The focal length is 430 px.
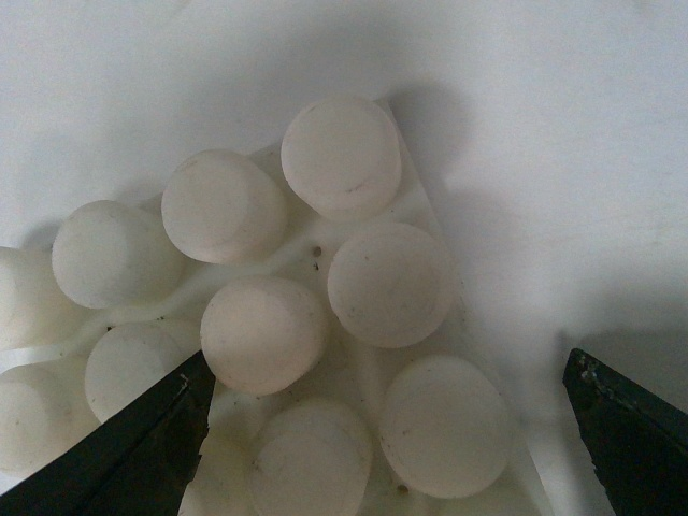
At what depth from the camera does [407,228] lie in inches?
3.40

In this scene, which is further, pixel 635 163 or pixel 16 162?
pixel 16 162

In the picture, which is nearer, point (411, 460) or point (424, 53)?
point (411, 460)

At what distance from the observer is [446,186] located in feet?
0.36

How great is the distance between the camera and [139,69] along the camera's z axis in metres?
0.13

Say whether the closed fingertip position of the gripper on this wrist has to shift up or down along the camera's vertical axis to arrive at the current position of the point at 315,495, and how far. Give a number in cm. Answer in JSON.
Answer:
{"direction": "down", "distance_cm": 2.4}

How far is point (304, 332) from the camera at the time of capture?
91mm

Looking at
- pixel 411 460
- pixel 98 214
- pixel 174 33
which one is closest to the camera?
pixel 411 460

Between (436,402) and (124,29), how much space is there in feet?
0.47

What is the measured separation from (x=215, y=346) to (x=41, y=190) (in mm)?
88

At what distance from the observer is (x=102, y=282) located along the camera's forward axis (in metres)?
0.10

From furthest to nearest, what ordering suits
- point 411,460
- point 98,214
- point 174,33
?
point 174,33 > point 98,214 > point 411,460

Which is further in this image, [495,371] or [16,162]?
[16,162]

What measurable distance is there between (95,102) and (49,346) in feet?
0.25

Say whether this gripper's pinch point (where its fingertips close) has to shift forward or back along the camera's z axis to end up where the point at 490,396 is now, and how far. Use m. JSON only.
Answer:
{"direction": "back", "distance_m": 0.018}

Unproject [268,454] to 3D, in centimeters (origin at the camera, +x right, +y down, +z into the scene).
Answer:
(-1.6, 3.9, 8.8)

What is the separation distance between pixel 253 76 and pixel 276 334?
7.7 centimetres

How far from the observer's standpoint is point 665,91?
0.10m

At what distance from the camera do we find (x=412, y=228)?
86 millimetres

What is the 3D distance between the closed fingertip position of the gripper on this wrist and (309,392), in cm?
2.0

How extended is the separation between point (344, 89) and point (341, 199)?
1.76 inches

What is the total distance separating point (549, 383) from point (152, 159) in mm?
123

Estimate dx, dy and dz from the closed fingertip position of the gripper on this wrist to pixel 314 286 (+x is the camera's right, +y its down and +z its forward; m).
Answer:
(-0.015, -0.017, 0.008)

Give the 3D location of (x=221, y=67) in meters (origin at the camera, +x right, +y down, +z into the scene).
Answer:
(-0.036, -0.058, 0.125)

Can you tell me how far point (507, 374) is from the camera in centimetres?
10.2

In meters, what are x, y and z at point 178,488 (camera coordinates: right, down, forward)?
(-0.032, 0.044, 0.083)

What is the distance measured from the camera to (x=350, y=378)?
104 millimetres
